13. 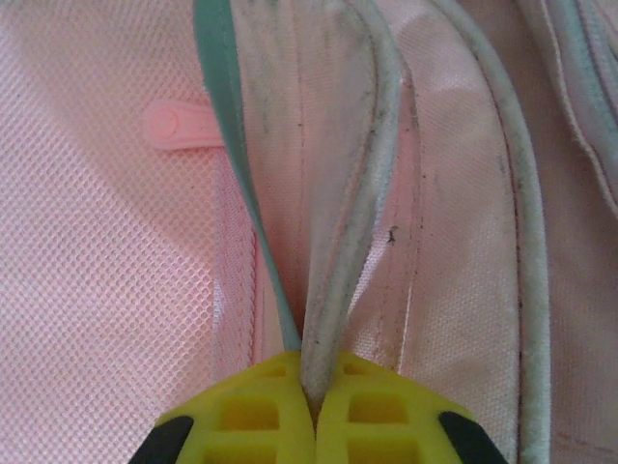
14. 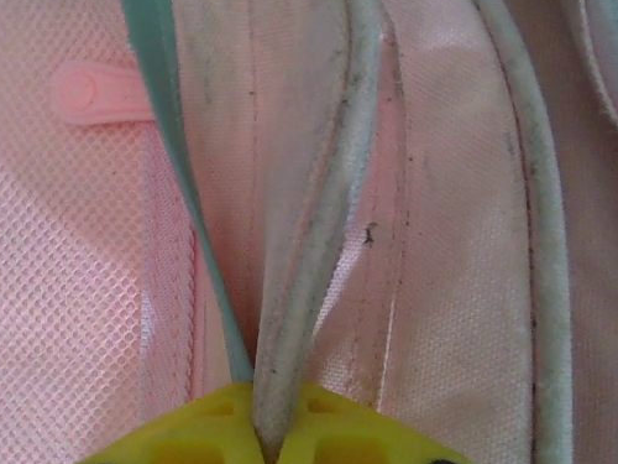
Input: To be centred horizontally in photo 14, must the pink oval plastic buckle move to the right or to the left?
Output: right
